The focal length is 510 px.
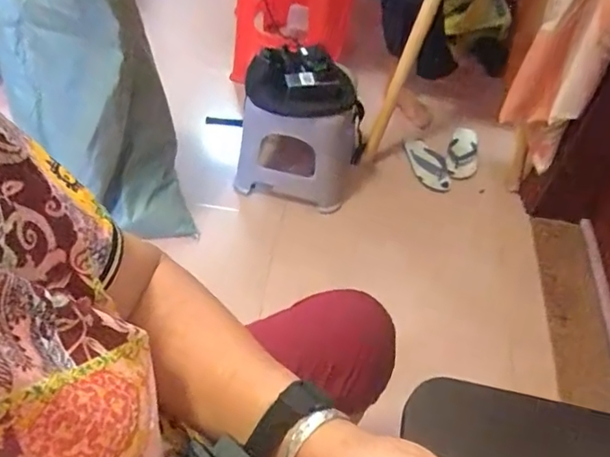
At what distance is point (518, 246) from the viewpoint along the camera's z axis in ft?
4.547

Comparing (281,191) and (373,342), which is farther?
(281,191)

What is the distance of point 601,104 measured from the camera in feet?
3.711

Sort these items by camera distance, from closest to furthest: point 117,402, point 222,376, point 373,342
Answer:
point 117,402
point 222,376
point 373,342

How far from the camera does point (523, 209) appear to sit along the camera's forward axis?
4.857 feet

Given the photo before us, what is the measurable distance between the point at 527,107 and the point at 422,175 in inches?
16.06

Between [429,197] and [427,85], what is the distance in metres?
0.476

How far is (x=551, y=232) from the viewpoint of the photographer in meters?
1.470

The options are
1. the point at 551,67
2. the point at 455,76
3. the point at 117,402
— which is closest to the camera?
the point at 117,402

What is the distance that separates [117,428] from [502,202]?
1.424 metres

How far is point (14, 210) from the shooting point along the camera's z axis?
0.244m

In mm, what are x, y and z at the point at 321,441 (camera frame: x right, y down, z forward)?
(9, 119, 284)

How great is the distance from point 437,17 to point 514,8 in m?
0.255

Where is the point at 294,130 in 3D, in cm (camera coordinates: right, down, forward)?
(-2.4, -23.7, 123.7)

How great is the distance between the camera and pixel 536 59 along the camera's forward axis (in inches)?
43.53

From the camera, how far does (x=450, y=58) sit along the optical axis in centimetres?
165.1

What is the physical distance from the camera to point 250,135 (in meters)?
1.319

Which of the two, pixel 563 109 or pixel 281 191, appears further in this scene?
pixel 281 191

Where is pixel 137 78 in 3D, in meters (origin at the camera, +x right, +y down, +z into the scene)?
(-0.369, -0.330, 1.124)

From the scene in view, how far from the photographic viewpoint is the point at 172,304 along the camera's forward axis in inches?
14.44

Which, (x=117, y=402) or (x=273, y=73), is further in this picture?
(x=273, y=73)

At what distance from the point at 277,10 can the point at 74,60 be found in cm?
92.9

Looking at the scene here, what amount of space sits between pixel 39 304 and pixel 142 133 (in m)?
0.988
